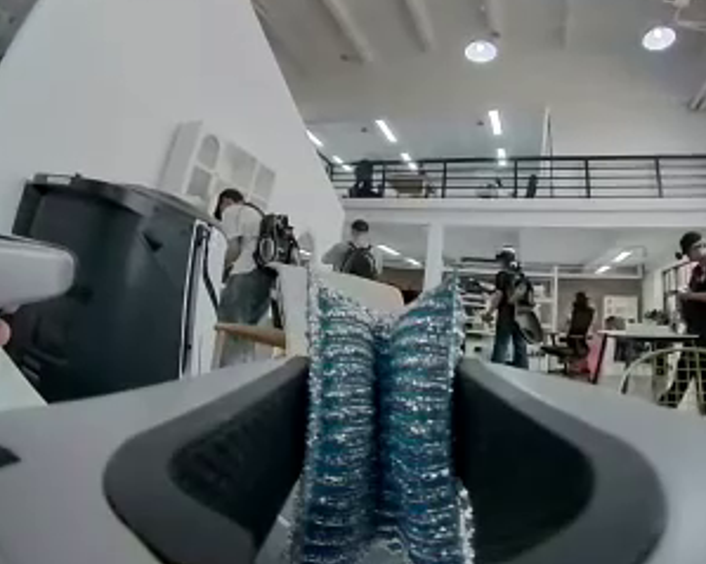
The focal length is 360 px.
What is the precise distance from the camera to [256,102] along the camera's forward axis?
3.095 metres

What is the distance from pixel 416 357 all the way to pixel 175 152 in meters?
2.820

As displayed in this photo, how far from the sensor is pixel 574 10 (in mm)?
3904

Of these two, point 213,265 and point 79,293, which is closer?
point 79,293

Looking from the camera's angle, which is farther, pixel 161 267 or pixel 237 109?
pixel 237 109

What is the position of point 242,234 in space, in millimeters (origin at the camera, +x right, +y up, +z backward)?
(-692, 276, -2180)

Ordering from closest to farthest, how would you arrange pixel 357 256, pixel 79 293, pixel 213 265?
pixel 79 293
pixel 213 265
pixel 357 256

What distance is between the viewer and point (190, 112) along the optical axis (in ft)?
8.021

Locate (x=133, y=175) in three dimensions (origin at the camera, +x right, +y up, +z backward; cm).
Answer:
(-148.8, 64.0, -214.3)

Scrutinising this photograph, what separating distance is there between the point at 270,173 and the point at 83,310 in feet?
8.311

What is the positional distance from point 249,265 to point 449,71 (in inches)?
230.72

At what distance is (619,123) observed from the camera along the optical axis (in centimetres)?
470.6

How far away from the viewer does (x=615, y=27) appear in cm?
390.1

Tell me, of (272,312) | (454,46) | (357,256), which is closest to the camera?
(272,312)

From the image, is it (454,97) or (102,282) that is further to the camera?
(454,97)

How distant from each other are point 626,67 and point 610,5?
1353mm

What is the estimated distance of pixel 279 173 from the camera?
3.560 m

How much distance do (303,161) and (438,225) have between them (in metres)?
3.051

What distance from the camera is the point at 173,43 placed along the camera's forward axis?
2.114 m

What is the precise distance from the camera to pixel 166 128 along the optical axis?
2.298 m

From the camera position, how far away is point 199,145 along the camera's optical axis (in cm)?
237.9

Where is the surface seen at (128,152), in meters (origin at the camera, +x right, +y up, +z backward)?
(-1.495, 0.773, -2.052)

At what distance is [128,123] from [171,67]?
58.7 cm
